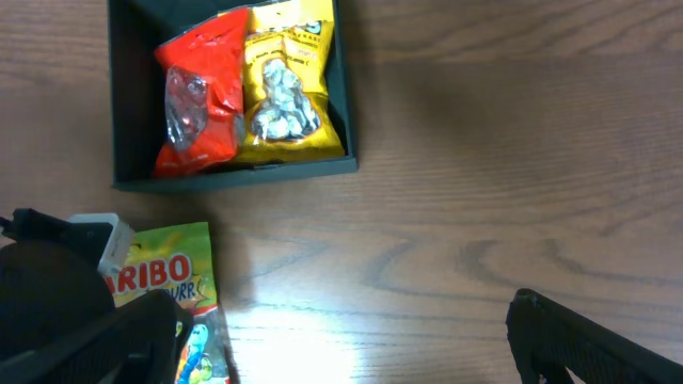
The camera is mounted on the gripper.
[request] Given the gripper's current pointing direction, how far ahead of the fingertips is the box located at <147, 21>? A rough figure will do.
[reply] 12 inches
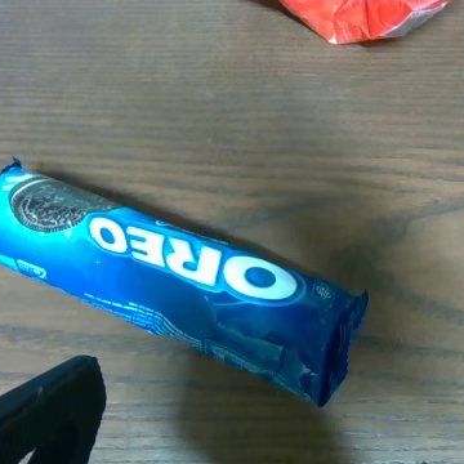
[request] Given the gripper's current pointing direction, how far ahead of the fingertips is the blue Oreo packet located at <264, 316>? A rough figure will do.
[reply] 2 inches
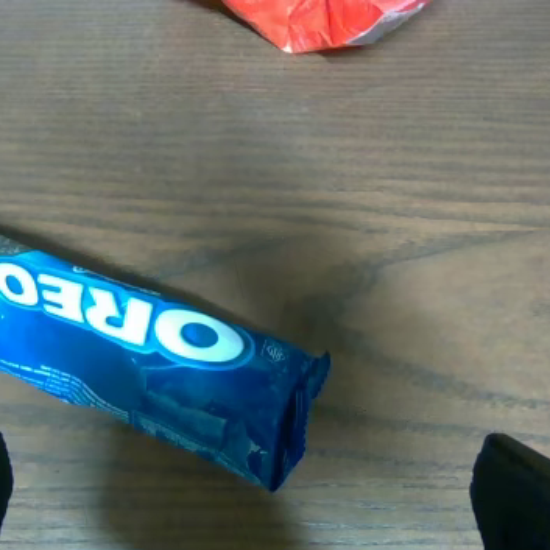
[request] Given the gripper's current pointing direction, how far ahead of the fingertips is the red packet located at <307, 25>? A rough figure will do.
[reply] 8 inches
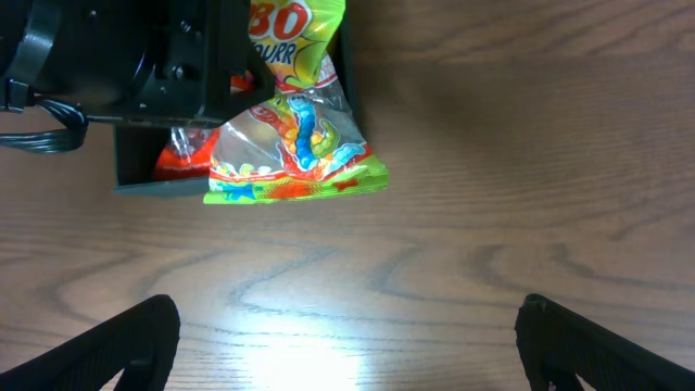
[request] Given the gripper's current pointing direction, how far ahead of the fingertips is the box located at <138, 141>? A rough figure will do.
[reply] 9 inches
